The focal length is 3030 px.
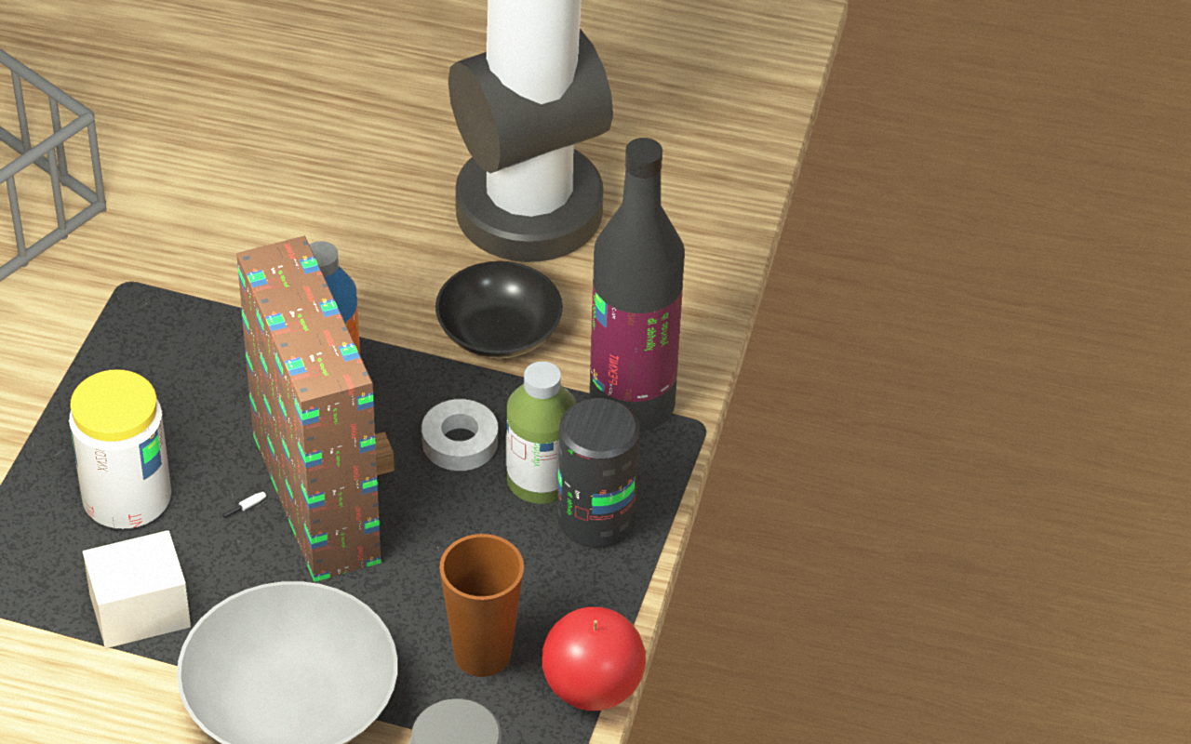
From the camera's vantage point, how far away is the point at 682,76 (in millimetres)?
2949

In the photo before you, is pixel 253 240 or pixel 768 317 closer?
pixel 253 240

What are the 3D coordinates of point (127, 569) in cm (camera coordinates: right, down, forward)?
(-37.7, 15.9, 244.5)

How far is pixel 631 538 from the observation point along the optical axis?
2.555 meters

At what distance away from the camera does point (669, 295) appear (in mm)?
2522

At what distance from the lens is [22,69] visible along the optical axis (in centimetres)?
275.3

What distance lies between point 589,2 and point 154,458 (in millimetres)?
768

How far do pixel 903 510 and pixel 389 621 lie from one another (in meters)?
1.086

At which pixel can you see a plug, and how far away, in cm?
(246, 504), 256.2 cm

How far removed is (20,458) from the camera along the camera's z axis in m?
2.600

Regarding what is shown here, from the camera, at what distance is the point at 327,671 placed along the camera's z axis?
8.032ft

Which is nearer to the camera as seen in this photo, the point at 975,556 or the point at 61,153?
the point at 61,153

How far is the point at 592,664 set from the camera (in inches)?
93.72

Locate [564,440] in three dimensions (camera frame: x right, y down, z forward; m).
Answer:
(-0.025, 0.056, 2.470)

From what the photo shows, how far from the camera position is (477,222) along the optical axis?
2760 millimetres

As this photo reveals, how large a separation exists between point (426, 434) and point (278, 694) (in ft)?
0.944

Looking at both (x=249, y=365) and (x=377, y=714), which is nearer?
(x=377, y=714)

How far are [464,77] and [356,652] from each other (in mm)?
545
